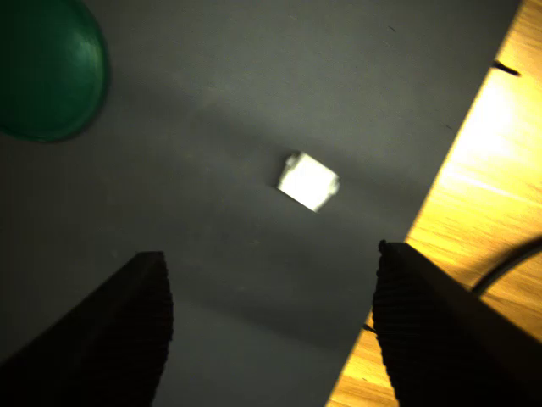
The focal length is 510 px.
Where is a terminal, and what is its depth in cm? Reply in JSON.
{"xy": [309, 181], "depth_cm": 25.2}
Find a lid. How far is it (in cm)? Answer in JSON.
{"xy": [47, 68], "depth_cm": 24.8}
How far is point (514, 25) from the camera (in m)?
0.24
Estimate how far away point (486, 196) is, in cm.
25.9
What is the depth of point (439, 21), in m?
0.23
